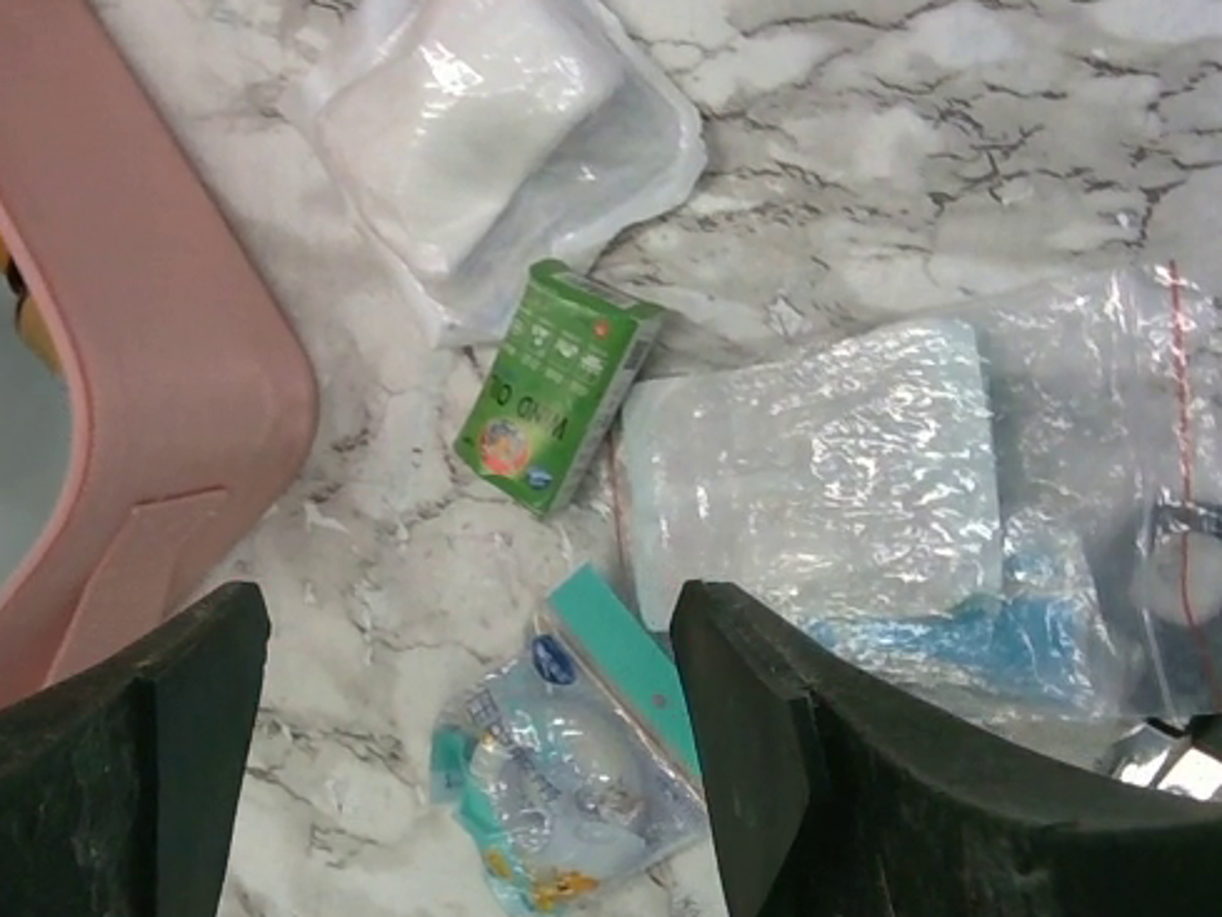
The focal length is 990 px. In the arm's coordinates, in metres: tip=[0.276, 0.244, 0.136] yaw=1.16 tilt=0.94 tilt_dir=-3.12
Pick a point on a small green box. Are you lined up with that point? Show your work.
Small green box: at (576, 348)
Spot straight below the gripper: (696, 529)
Offset right in the image ≈ -0.028 m
Offset up in the image ≈ 0.044 m
Image right, in the arm's axes = (cos(yaw), sin(yaw)) = (cos(1.16), sin(1.16)) = (0.399, 0.917)
Image up, in the arm's axes = (-sin(yaw), cos(yaw)) = (-0.917, 0.399)
Move = offset right × image right + offset up × image up = -0.028 × (0.399, 0.917) + 0.044 × (-0.917, 0.399) = (-0.052, -0.008) m
New position = tip + move = (0.276, 0.244) + (-0.052, -0.008) = (0.224, 0.236) m
Length of the move = √((-0.052)² + (-0.008)²) = 0.053 m
Lined up (within 0.02 m)? 0.053 ≥ 0.02, so no
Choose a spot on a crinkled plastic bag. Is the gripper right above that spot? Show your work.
Crinkled plastic bag: at (493, 126)
Spot straight below the gripper: (696, 529)
Offset right in the image ≈ -0.048 m
Offset up in the image ≈ 0.099 m
Image right, in the arm's axes = (cos(yaw), sin(yaw)) = (cos(1.16), sin(1.16)) = (0.399, 0.917)
Image up, in the arm's axes = (-sin(yaw), cos(yaw)) = (-0.917, 0.399)
Move = offset right × image right + offset up × image up = -0.048 × (0.399, 0.917) + 0.099 × (-0.917, 0.399) = (-0.110, -0.005) m
New position = tip + move = (0.276, 0.244) + (-0.110, -0.005) = (0.166, 0.239) m
Length of the move = √((-0.110)² + (-0.005)²) = 0.110 m
Lined up (within 0.02 m)? 0.110 ≥ 0.02, so no
